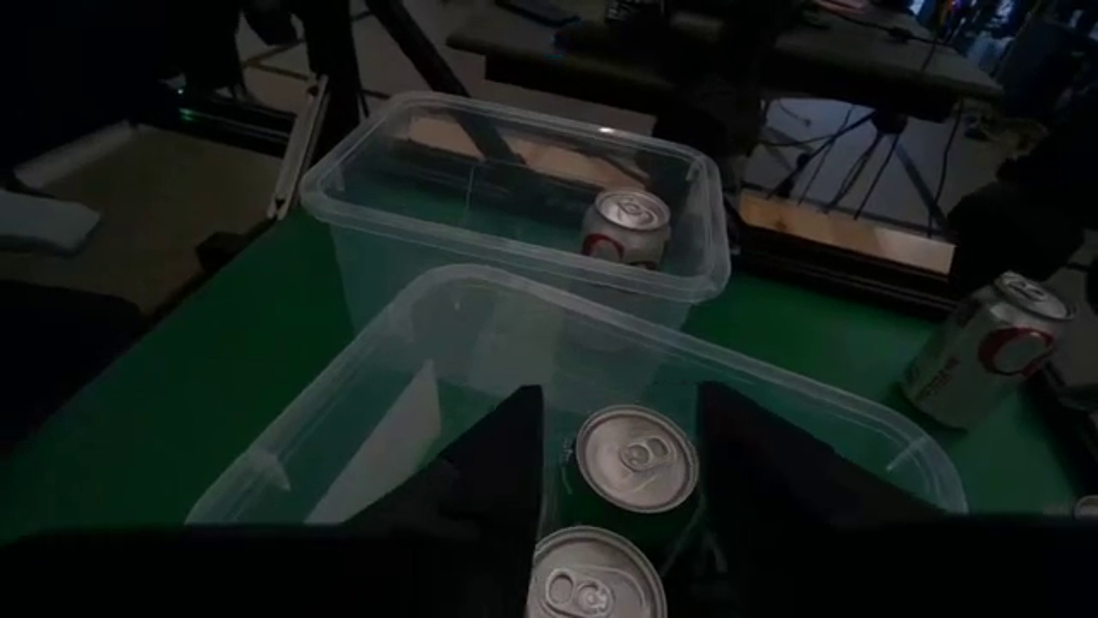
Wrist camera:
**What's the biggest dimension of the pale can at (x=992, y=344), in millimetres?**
124 mm or so.

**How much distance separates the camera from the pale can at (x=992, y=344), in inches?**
Estimated at 16 in.

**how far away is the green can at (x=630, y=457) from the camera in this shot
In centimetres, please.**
The camera is 24 cm from the green can at (x=630, y=457).

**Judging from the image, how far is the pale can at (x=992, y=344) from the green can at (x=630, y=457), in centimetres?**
About 34 cm, straight-line.

